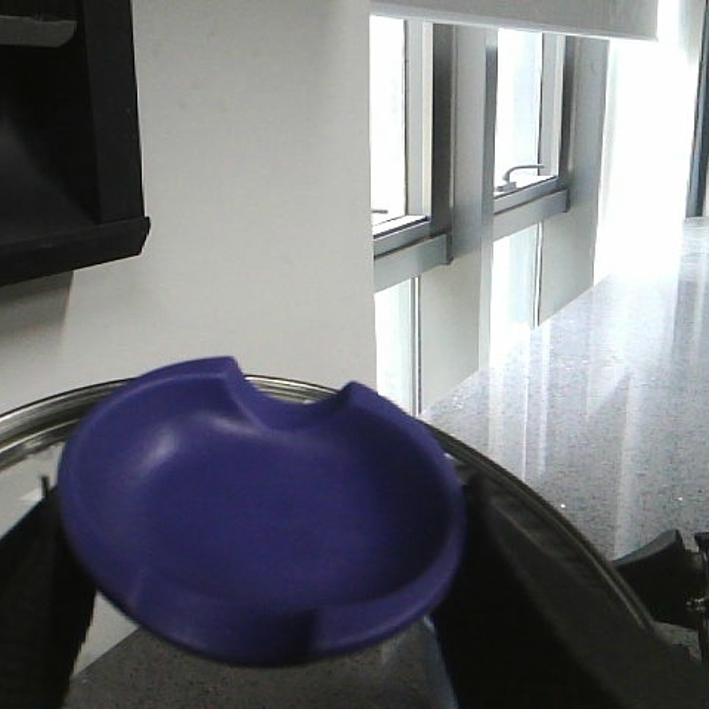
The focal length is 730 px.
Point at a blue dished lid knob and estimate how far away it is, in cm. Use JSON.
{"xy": [265, 531], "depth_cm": 11.0}
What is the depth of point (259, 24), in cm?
58.5
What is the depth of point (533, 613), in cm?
8.1
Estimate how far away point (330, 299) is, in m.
0.724
